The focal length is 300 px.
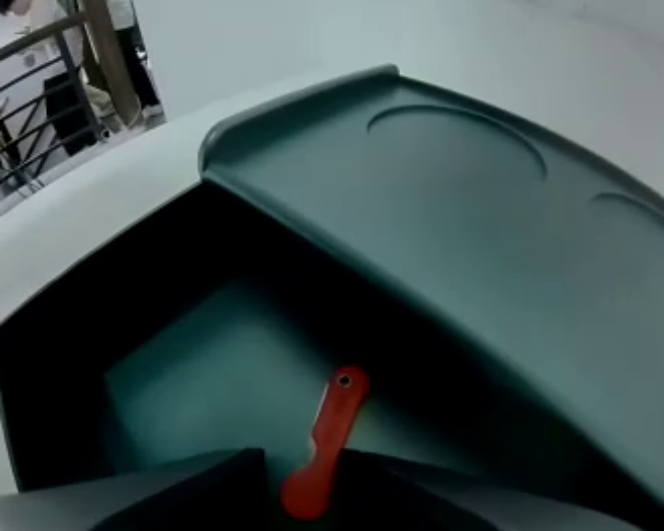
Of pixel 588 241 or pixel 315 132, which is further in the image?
pixel 315 132

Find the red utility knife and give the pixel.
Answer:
[327, 429]

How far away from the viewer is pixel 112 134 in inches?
82.57

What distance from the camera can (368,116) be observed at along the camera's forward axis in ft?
0.473

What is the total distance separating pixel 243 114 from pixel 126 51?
2.777 meters

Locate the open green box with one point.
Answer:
(190, 372)

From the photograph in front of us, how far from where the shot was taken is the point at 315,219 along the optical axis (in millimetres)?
97

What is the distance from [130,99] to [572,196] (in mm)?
2915

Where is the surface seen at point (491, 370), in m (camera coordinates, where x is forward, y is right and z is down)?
(0.069, 0.040, 0.025)

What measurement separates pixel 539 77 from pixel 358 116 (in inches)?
9.78

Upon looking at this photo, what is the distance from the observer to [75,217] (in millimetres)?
214

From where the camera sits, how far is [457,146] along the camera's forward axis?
0.129 meters

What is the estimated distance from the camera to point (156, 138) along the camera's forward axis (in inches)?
11.73

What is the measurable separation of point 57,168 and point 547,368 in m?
2.930

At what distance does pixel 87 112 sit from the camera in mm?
1832

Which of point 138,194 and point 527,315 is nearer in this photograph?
point 527,315

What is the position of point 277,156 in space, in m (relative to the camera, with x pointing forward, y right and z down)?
(0.120, -0.021, -0.044)

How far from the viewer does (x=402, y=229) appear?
9.5cm

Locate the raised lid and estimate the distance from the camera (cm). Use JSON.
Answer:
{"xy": [547, 265], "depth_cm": 8.7}

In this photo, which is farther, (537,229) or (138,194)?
(138,194)
